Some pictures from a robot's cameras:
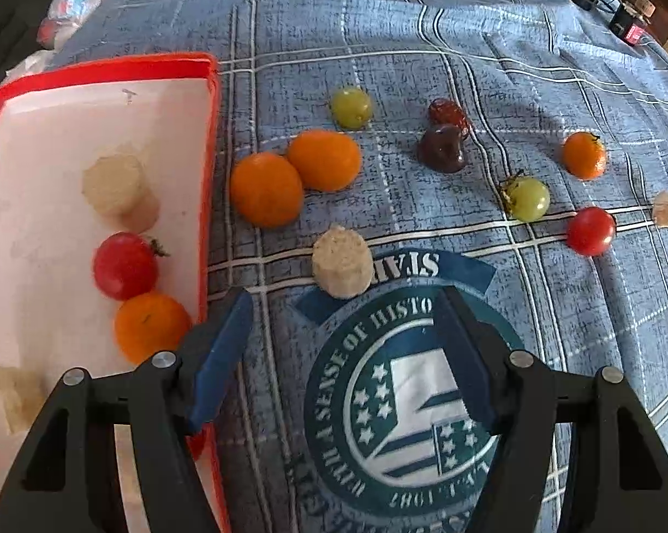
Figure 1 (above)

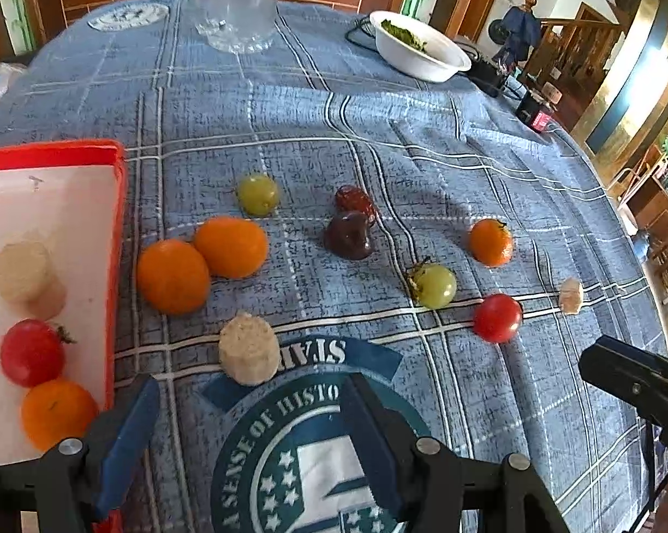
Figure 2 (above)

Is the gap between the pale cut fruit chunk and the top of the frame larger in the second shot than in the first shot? yes
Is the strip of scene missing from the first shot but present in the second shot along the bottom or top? top
